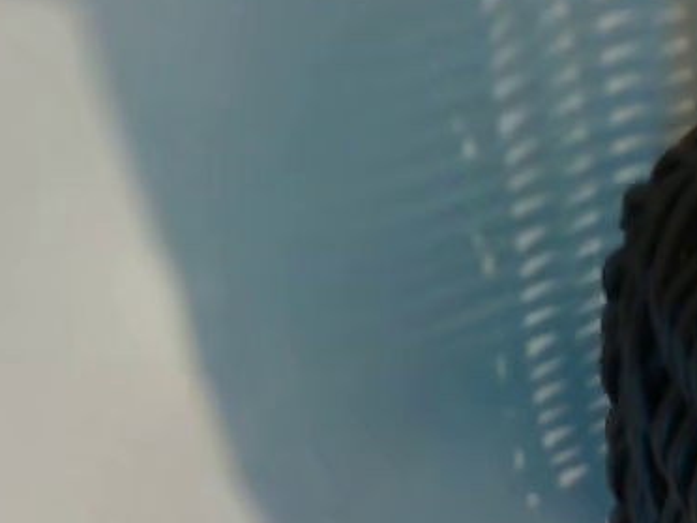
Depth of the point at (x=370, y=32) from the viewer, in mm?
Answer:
147
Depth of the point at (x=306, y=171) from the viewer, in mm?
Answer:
154
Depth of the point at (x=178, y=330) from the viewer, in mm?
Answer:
159
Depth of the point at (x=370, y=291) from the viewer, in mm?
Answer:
170
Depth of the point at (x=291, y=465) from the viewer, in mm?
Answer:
181
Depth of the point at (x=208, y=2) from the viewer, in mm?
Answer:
136
